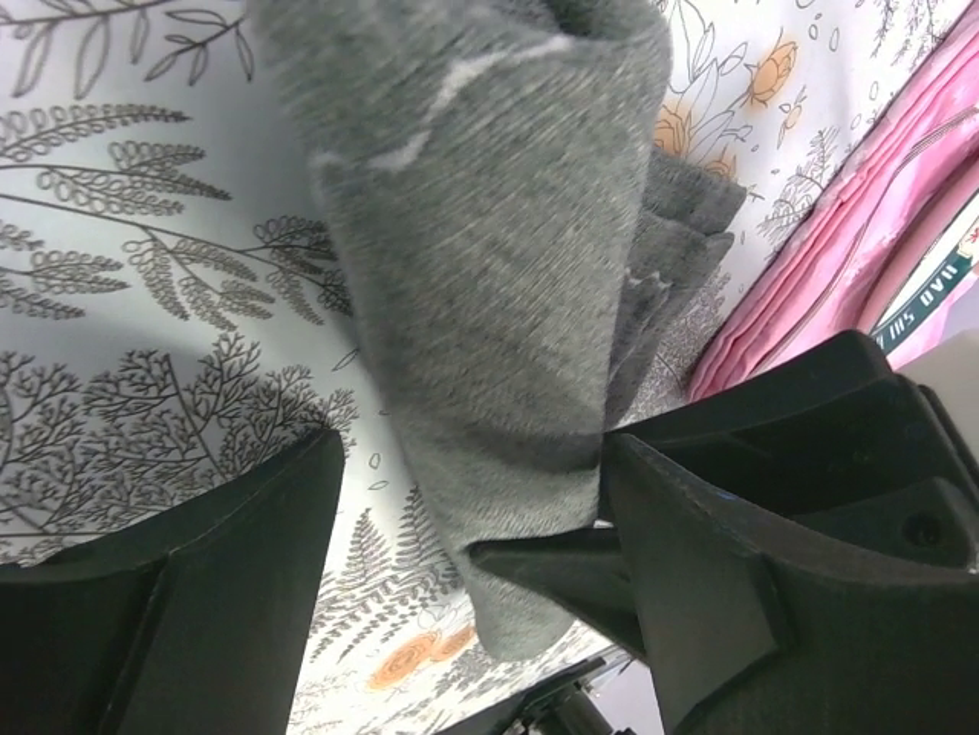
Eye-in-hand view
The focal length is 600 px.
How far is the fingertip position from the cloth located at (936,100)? I'd put it at 9.9 inches.
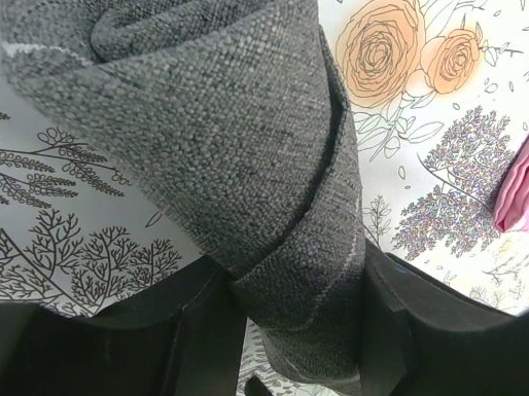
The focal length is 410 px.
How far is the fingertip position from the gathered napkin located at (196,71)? I'd put it at 3.4 inches.
